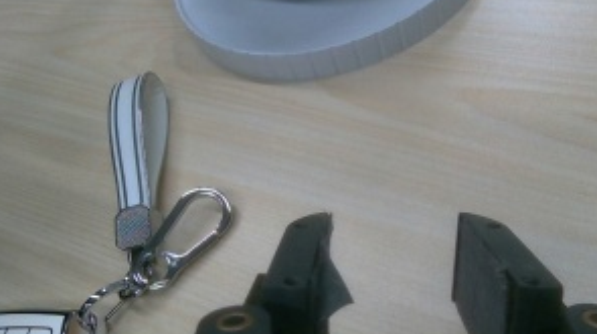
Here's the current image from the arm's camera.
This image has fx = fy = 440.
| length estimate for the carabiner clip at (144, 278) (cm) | 5 |
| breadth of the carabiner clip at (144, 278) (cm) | 2 |
